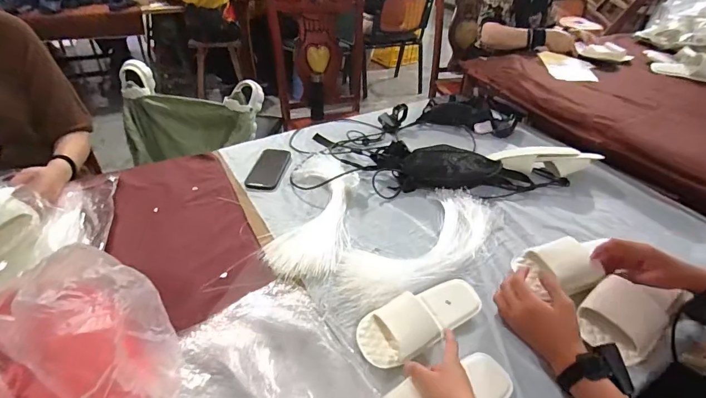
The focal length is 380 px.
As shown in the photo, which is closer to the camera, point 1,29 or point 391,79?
point 1,29

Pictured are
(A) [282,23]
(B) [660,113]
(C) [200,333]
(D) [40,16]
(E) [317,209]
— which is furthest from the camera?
(D) [40,16]

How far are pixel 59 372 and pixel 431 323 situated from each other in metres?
0.47

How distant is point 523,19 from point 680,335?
1.29 meters

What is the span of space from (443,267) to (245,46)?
238.9 cm

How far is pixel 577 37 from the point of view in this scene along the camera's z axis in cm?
141.1

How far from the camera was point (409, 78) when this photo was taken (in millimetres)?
2781

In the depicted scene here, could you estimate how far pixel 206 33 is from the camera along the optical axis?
224.5 centimetres

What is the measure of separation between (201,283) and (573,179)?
2.836 ft

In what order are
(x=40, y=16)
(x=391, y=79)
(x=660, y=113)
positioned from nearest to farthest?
(x=660, y=113), (x=40, y=16), (x=391, y=79)

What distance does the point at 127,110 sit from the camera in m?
1.24

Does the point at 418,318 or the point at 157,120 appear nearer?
the point at 418,318

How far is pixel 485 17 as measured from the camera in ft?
4.80

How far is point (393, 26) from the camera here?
7.900 ft

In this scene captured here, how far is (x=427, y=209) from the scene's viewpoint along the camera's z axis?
0.85m

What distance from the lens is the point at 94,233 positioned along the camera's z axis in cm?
74.9

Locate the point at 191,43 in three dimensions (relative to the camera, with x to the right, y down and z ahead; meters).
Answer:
(-0.956, -0.920, 2.255)

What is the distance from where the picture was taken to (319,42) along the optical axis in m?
1.57

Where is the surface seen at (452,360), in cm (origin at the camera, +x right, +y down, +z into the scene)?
(13.3, 21.5, 50.8)

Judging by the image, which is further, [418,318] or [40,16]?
[40,16]

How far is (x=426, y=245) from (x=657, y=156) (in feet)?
2.01

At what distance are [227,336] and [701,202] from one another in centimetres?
101.9

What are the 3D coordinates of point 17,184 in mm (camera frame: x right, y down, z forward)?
(-661, -28, 749)
